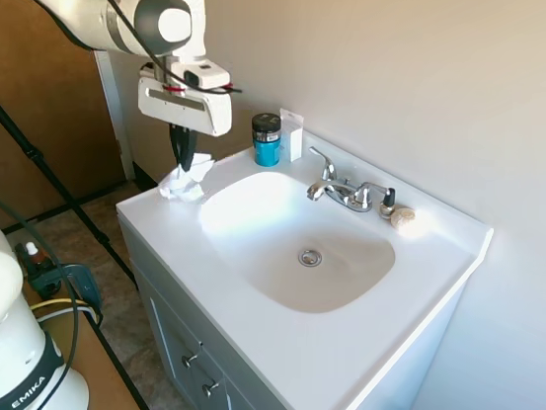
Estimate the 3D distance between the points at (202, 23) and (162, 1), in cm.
10.7
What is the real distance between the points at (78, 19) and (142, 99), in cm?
19.6
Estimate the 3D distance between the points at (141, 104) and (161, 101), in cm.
5.7
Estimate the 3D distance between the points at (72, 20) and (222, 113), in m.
0.244
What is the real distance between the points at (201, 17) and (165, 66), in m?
0.098
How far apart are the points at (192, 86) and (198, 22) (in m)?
0.102
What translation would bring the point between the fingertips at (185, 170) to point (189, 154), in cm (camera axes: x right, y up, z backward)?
1.4, 2.9, 2.5
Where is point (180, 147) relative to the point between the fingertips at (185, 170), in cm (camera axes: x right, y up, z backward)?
-0.1, 4.2, 2.9
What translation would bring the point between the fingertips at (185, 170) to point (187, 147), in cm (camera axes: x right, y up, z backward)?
1.4, 4.1, 3.8
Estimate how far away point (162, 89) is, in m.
0.689
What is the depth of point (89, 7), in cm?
53.7
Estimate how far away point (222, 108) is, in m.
0.647
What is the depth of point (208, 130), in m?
0.658
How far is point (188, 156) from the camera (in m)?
0.726
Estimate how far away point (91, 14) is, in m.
0.537
